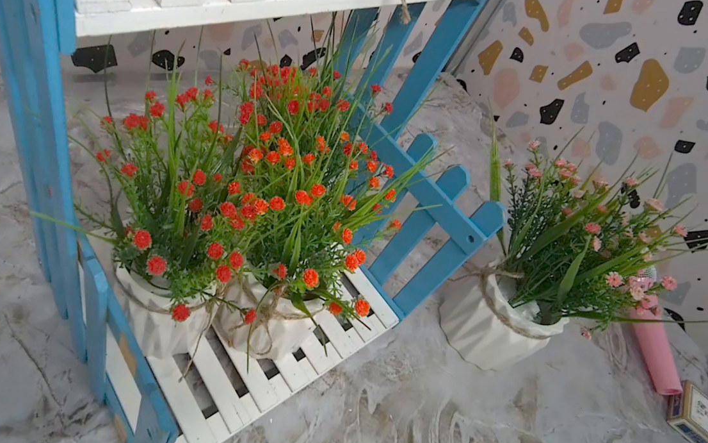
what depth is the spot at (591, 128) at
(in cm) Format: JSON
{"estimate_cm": 77.9}
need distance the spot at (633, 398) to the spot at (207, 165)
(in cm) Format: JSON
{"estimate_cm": 54.8}
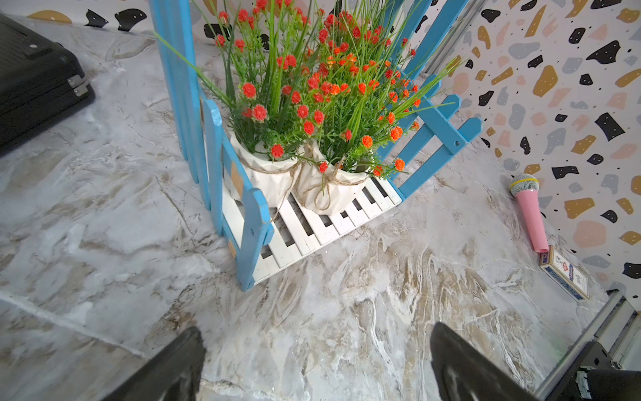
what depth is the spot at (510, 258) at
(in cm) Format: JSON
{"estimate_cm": 43.1}
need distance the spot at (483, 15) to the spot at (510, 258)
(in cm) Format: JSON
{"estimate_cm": 62.1}
